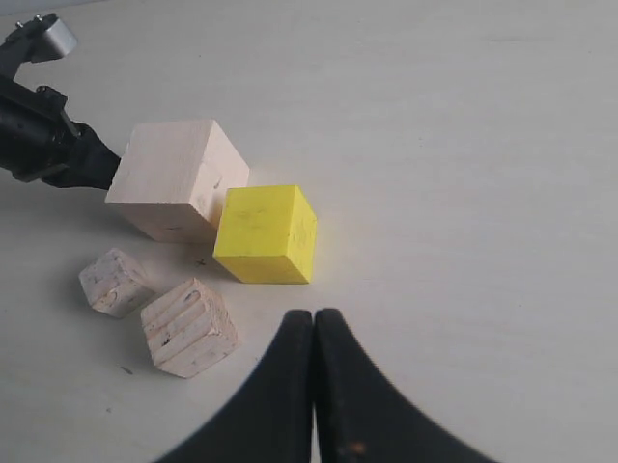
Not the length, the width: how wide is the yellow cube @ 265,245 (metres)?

0.080 metres

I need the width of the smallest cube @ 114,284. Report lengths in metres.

0.053 metres

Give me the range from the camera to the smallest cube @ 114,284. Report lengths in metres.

0.394 metres

